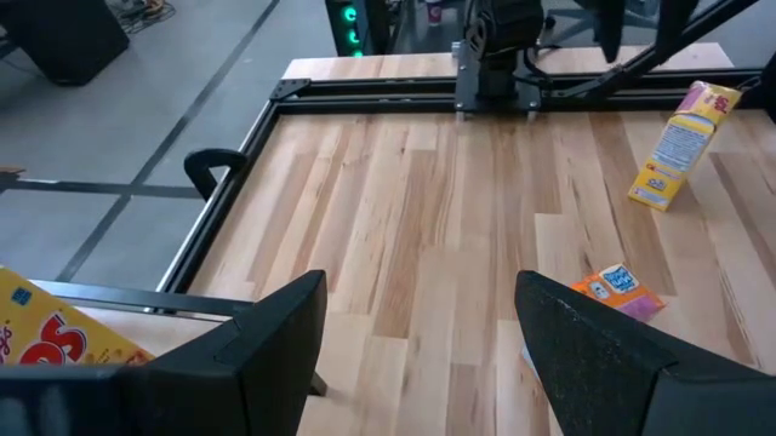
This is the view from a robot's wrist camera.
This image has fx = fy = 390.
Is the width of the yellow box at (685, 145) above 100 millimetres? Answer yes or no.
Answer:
no
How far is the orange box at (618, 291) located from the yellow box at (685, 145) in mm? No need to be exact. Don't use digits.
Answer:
two hundred sixteen millimetres
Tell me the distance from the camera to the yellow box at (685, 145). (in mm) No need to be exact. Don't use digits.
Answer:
three hundred eighty-nine millimetres
